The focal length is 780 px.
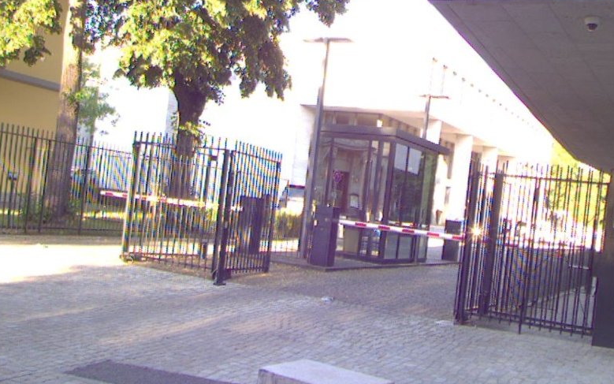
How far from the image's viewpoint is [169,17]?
759 inches

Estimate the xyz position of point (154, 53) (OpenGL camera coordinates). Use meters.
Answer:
(-3.78, 3.33, -19.62)

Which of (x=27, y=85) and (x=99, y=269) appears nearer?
(x=99, y=269)

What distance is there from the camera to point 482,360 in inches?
307

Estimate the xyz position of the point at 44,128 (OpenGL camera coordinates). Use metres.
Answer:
(-8.37, 1.93, -25.07)

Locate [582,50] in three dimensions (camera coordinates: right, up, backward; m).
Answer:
(2.62, 1.28, -7.36)

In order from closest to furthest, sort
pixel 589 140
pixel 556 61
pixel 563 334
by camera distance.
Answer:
pixel 556 61 < pixel 563 334 < pixel 589 140

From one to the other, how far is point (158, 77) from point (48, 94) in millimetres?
5472

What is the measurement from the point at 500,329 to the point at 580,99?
310 centimetres

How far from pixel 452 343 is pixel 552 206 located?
2.41 metres

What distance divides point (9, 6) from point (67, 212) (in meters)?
4.68

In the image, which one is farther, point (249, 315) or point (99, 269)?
point (99, 269)

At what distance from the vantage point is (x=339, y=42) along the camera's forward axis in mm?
16602

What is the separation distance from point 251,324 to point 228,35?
1442 cm

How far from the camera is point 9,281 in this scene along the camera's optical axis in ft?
34.1

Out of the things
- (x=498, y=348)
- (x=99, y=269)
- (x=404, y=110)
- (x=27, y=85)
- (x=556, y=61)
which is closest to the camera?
(x=556, y=61)

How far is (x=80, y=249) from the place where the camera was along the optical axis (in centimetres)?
1462

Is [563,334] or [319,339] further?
[563,334]

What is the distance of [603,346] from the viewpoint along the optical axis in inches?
372

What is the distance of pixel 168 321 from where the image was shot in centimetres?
856

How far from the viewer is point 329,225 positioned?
15.3 meters

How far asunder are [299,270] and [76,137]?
22.8ft

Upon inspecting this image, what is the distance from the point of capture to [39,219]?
17831 mm
